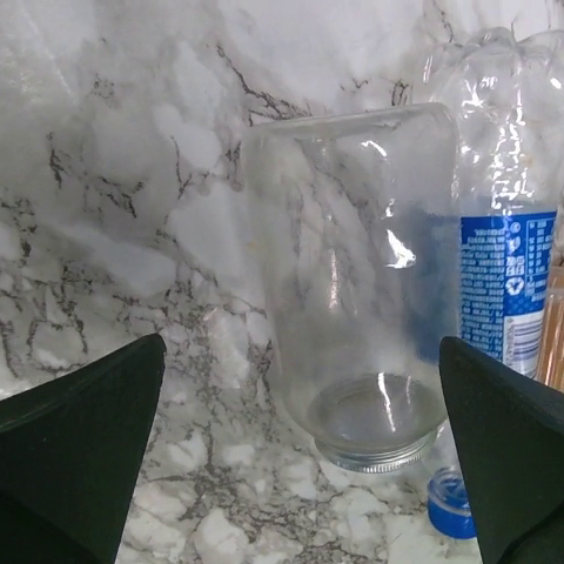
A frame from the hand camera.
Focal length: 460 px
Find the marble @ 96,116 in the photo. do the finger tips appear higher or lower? lower
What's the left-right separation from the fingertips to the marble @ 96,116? 67 mm to the left
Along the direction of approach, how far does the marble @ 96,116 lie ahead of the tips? 59 mm
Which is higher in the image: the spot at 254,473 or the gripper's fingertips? the gripper's fingertips
